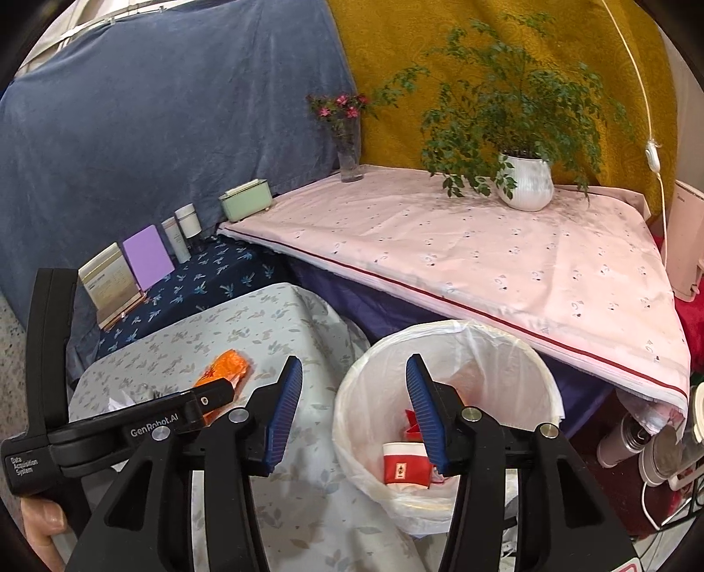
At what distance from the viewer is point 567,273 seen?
34.3cm

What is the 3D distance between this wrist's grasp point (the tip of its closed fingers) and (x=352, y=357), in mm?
543

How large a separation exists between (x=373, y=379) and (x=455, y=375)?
0.436ft

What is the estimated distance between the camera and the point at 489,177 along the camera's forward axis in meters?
0.57

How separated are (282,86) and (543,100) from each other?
1000mm

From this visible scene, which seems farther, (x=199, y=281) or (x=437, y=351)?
(x=199, y=281)

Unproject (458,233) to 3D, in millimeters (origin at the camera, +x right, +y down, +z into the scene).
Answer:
(211, -127, 515)

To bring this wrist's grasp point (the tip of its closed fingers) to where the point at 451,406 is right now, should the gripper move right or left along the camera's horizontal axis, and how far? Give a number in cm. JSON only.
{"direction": "right", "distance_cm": 3.3}

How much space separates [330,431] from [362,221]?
519 mm

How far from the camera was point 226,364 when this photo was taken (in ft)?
1.16

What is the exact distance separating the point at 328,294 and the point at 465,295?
0.59 metres

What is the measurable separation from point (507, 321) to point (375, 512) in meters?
0.27

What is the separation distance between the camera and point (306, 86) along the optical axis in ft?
3.06

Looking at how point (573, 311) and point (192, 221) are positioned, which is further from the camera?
point (192, 221)

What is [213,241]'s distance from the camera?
3.401 feet

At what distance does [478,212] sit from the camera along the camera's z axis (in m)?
0.59

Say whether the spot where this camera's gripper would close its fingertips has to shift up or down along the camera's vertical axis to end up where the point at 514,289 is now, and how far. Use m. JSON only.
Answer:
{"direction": "up", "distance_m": 0.046}

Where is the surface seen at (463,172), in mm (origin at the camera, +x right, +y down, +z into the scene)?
(260, -294, 563)

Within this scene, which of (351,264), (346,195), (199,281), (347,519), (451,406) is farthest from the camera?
(346,195)

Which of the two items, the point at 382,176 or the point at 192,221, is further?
the point at 382,176

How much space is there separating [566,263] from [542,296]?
127mm

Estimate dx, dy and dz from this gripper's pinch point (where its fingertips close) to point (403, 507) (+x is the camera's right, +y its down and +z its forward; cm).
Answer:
(4.1, 14.0, 4.6)

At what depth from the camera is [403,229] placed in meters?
0.57

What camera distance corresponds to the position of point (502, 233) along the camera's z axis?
0.48 metres

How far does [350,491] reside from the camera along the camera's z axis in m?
0.21

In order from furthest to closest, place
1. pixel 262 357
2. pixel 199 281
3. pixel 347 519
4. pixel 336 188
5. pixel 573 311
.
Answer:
pixel 336 188 → pixel 199 281 → pixel 262 357 → pixel 573 311 → pixel 347 519

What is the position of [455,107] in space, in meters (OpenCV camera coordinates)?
(0.305, -0.568, 0.634)
